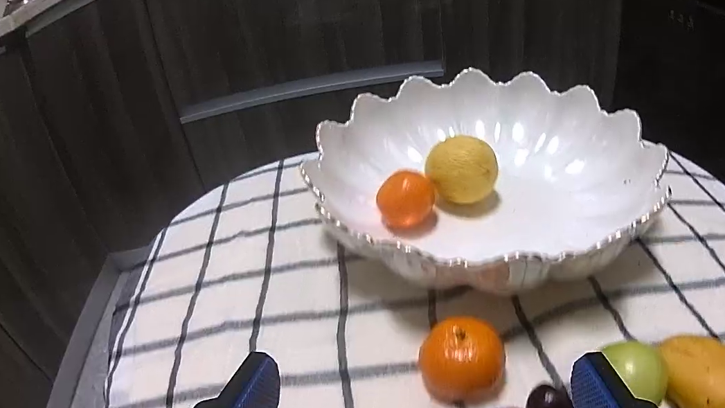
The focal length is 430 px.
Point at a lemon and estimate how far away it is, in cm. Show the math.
Position in the image: (462, 169)
Edge pixels: (446, 138), (481, 203)
Size in the image = √((481 - 446)² + (203 - 138)²) = 74 px
Physical size ≈ 6.0 cm
Distance = focal length · physical size / size in the image = 430 · 6.0 / 74 = 34.9 cm
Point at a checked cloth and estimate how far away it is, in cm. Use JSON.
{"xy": [264, 299], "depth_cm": 30.0}
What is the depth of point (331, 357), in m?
0.26
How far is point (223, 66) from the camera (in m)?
0.76
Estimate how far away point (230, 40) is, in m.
0.73
